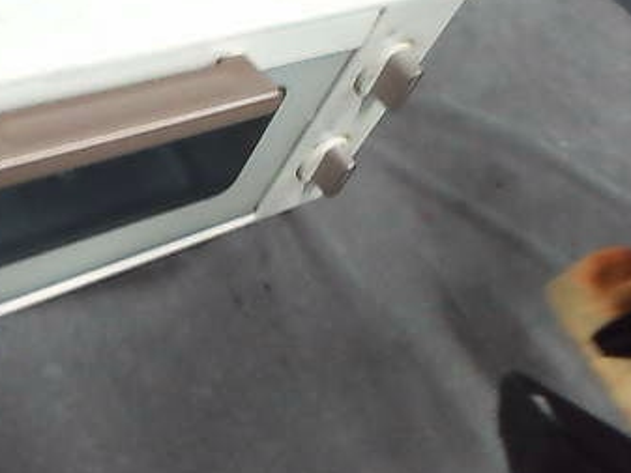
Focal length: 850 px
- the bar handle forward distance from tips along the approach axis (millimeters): 179
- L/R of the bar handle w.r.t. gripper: left
